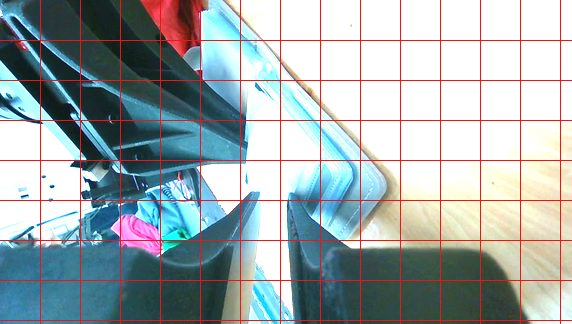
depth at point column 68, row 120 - 15.9 cm
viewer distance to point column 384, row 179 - 10.6 cm
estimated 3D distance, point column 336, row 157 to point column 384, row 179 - 2.0 cm
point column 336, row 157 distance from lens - 11.5 cm
